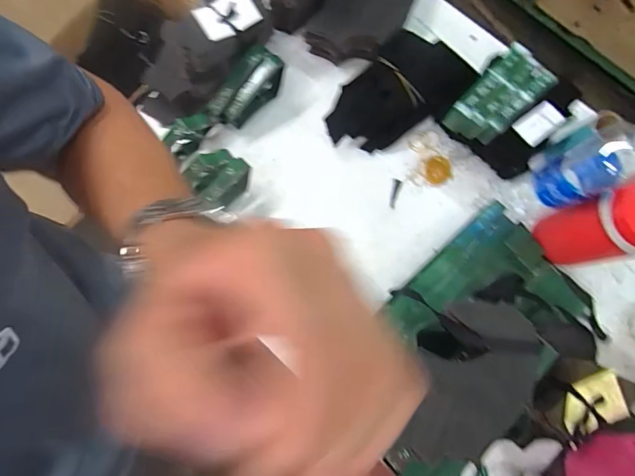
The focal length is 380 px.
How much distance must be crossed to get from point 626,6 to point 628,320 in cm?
146.4

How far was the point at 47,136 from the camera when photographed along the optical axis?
0.251 meters

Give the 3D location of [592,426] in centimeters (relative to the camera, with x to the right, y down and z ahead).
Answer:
(45.6, 31.5, 69.6)

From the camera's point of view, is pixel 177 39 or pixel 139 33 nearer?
pixel 177 39

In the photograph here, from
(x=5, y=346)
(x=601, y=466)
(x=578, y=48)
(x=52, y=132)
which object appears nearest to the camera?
(x=5, y=346)

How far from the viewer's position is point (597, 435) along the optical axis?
0.721 m

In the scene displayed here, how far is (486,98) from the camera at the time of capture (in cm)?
76.3

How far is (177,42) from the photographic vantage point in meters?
0.711

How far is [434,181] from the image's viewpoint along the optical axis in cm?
87.3

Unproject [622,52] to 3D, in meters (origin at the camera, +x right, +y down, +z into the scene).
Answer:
(1.288, -0.793, 1.790)

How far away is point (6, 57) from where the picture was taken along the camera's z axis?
0.719 ft

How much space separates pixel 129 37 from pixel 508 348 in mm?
1568

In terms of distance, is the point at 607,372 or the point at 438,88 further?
the point at 438,88

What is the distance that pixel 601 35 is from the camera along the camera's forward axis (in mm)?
1774

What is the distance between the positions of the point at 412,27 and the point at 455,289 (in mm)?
607

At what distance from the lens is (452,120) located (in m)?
0.781

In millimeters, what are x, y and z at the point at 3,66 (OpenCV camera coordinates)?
(-189, -103, 213)

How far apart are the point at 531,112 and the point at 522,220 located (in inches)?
8.48

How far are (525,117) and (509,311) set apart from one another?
38.7 cm

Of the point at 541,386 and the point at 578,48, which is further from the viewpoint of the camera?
the point at 578,48

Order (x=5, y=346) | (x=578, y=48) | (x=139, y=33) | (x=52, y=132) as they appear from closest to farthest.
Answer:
(x=5, y=346) < (x=52, y=132) < (x=139, y=33) < (x=578, y=48)

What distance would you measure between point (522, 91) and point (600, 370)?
1.679 ft

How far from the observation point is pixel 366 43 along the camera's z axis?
0.858m
